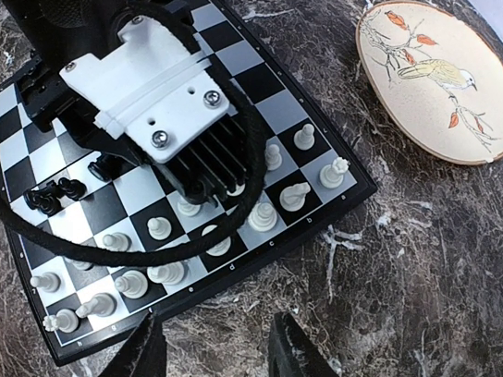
### Which is closer, the white pawn seen at (x=305, y=134) or the beige plate seen at (x=426, y=62), to the gripper fingertips?
The white pawn.

### From the wrist camera view, how far is the board seen at (x=30, y=157) from the fingertips (inches)?
~9.1 in.

